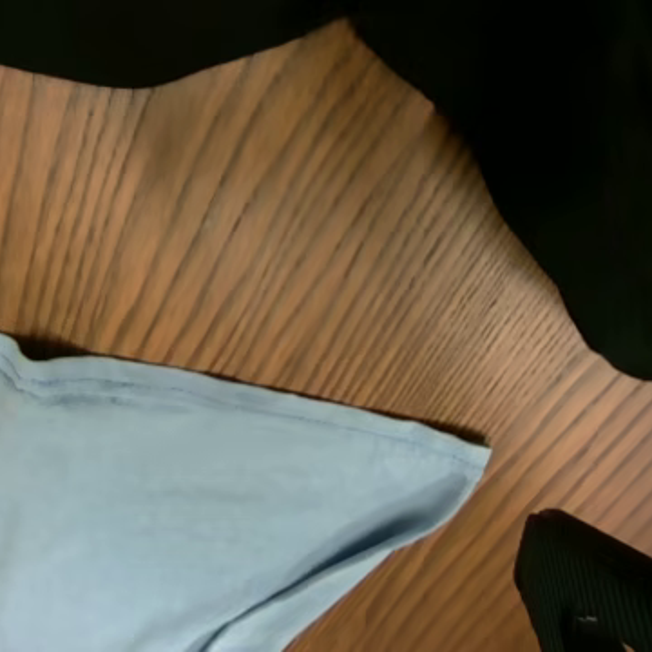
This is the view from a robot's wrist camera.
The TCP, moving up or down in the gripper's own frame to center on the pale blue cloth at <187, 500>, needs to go 4 inches down.
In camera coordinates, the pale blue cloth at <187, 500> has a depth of 10 inches.
